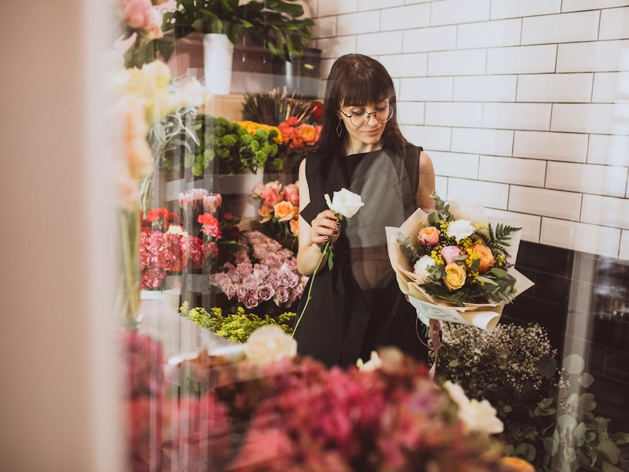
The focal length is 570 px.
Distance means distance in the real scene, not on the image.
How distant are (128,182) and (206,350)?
12.5 inches

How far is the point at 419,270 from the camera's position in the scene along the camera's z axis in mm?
1035

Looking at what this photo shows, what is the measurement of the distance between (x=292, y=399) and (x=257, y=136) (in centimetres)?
47

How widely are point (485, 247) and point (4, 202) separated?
2.88ft

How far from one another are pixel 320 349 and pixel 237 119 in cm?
44

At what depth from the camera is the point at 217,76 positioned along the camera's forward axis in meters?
1.01

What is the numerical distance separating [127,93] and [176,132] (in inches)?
3.9

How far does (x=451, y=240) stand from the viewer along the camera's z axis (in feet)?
3.42

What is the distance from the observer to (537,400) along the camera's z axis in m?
1.13

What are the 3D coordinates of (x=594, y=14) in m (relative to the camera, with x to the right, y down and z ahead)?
(0.52, -0.41, 1.05)

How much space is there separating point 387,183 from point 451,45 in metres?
0.30

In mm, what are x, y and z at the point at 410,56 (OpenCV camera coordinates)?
(182, -339, 1076)

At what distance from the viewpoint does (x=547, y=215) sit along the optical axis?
43.3 inches

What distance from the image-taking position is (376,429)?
0.86m

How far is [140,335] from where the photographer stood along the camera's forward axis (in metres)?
0.98

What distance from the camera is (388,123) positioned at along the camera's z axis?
1.06 meters

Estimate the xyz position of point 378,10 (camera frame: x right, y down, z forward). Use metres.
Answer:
(0.12, -0.43, 1.09)

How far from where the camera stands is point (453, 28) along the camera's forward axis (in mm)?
1084
